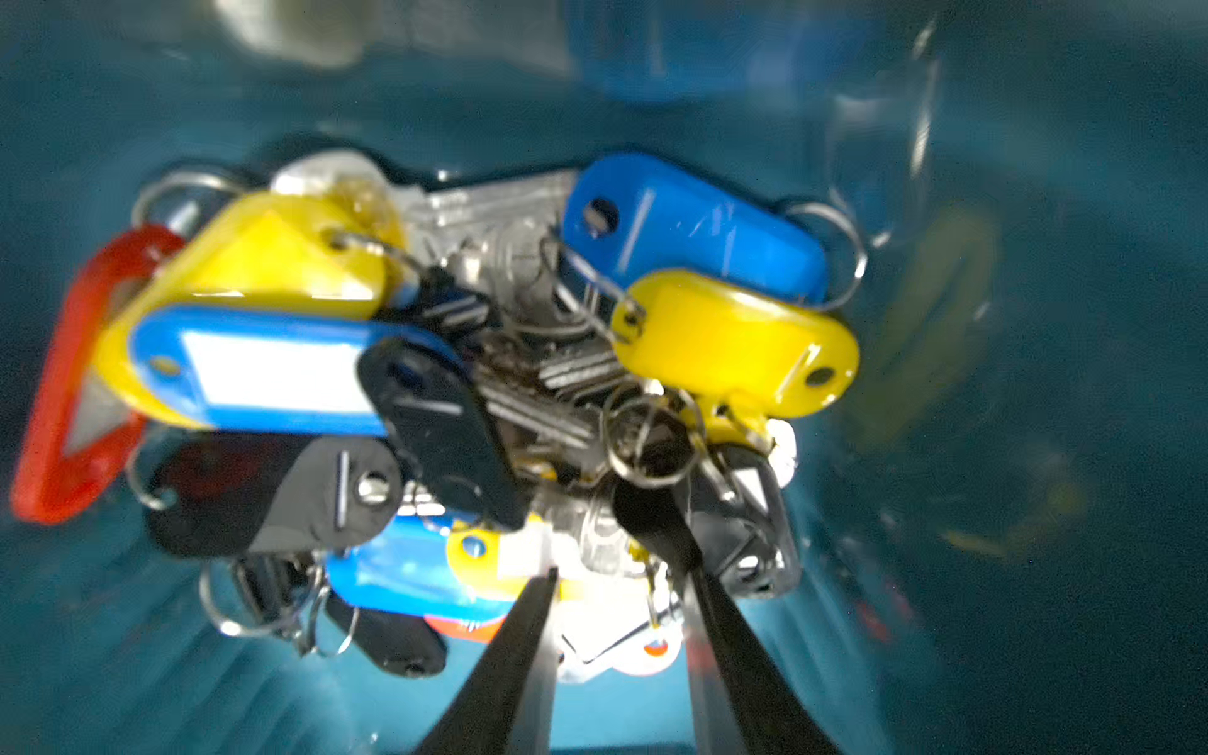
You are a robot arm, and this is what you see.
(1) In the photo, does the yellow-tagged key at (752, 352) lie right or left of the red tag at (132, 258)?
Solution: right
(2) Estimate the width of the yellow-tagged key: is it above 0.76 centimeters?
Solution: yes
